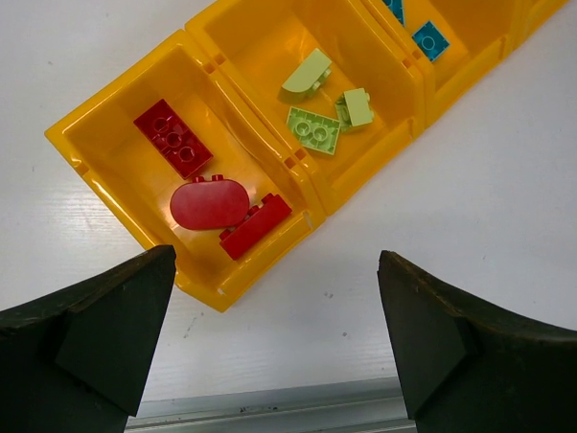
Question: Depth-wise, which is further back, the surface at 380,138 or the tray at 79,140?
Answer: The surface at 380,138.

Question: What's the depth of the surface at 249,355 in this frame?
Answer: 13.4 inches.

Question: If you measured straight from the surface at 394,107 to the tray at 79,140 with a ruler, what would you get?
Answer: 9.9 inches.

Question: How far back from the lens is the surface at 444,167?
Answer: 14.7 inches.

Question: The surface at 394,107 — depth?
Answer: 12.9 inches.

Question: Could you estimate how far the surface at 128,31 is from the camera?
Answer: 13.1 inches.

